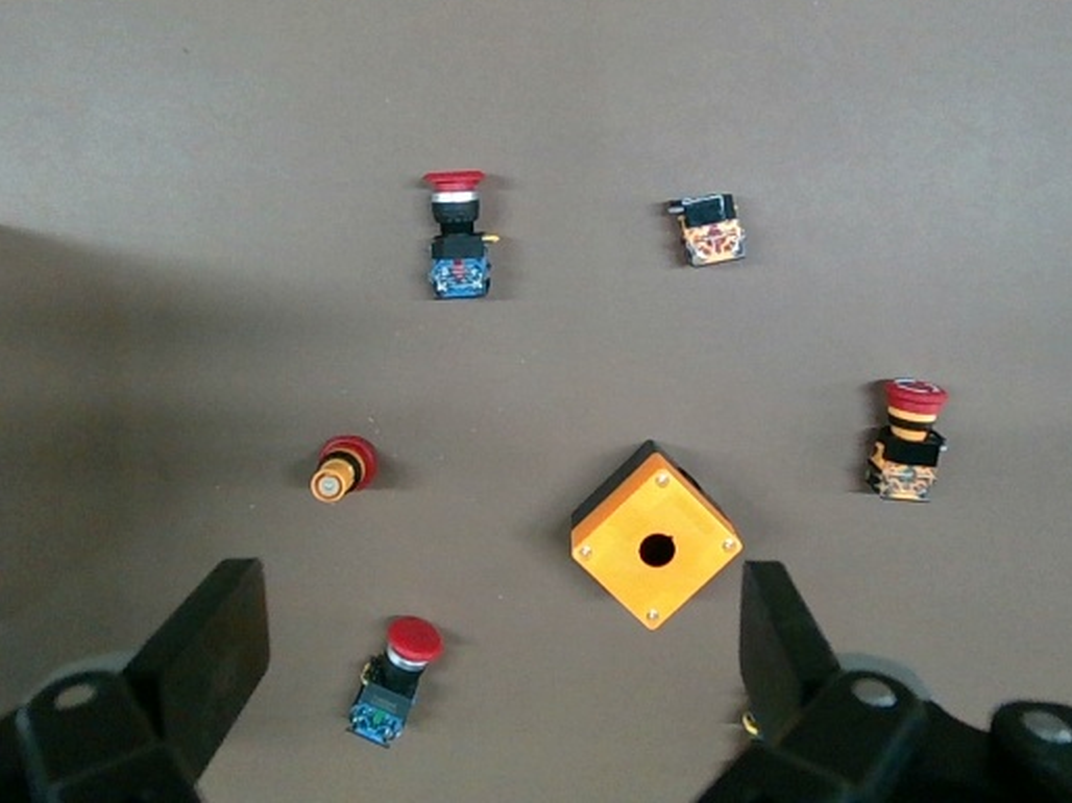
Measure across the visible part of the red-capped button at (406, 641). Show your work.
Real size ≈ 3.5 cm
Opposite edges: (388, 641), (441, 641)
Size in pixels = 441 - 388 = 53 px
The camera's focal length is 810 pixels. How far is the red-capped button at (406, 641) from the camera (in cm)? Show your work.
Depth = focal length × real size / size in pixels = 810 × 3.5 / 53 = 53.5 cm
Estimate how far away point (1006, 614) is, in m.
0.555
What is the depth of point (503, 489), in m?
0.537
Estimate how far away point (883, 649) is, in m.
0.557
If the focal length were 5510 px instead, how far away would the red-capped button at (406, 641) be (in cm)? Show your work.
Depth = focal length × real size / size in pixels = 5510 × 3.5 / 53 = 363.9 cm
